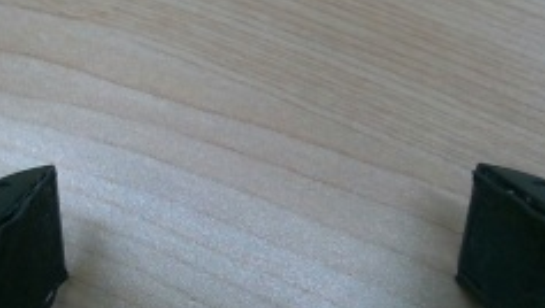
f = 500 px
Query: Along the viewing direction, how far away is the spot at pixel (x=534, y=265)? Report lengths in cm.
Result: 7.4 centimetres.
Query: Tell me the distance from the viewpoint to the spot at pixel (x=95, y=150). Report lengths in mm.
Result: 109 millimetres.
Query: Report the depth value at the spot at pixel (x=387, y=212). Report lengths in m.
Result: 0.108 metres.
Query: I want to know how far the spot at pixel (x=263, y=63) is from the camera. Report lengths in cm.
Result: 12.0 centimetres.
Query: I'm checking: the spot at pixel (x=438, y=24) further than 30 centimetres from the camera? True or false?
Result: False.
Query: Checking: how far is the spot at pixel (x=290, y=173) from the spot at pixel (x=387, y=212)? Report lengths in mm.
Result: 22 millimetres.
